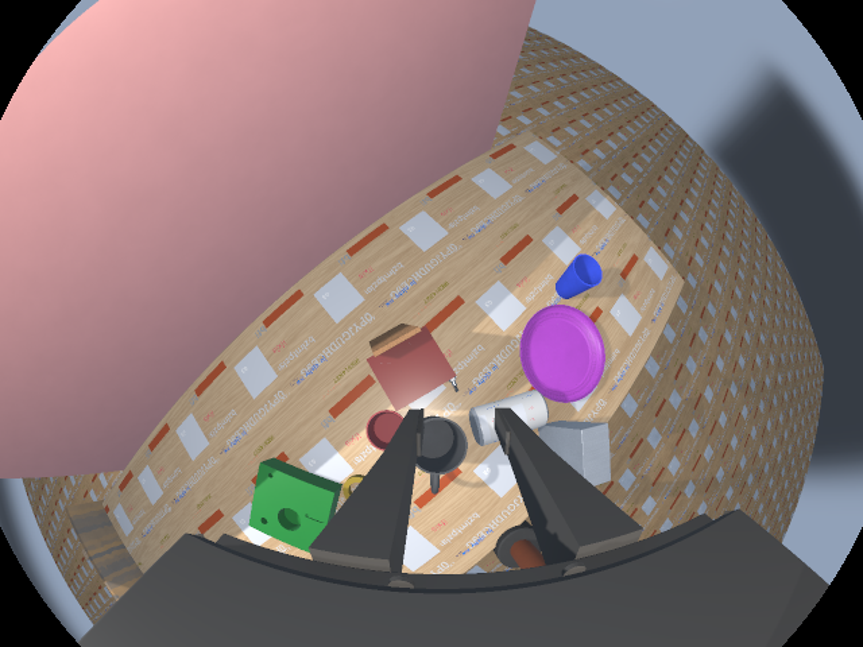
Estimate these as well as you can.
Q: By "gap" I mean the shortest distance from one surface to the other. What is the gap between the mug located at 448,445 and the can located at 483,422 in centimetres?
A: 2.8
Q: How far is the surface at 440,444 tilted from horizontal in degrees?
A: 0
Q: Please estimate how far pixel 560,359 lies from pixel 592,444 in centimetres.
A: 21.0
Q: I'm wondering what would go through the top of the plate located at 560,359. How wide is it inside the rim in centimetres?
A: 18.6
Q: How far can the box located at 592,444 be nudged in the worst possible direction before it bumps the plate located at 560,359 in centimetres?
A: 3.3
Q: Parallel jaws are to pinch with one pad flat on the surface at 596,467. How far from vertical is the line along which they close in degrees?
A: 0
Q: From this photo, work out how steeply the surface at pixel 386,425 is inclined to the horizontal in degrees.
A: 0
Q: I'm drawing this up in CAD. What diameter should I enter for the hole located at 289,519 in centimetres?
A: 4.3
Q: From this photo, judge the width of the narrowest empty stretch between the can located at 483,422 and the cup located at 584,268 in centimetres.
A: 20.1
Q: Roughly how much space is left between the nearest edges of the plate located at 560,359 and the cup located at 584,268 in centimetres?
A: 2.1
